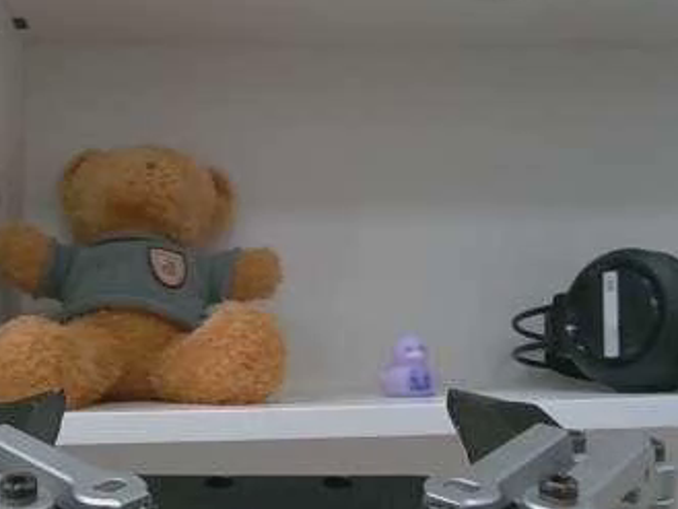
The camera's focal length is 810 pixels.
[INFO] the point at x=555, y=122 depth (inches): 31.6
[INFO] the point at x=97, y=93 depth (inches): 28.5
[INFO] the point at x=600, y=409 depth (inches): 20.7
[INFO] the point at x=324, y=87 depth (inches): 30.1
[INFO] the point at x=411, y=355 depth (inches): 23.3
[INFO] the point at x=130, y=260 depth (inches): 23.5
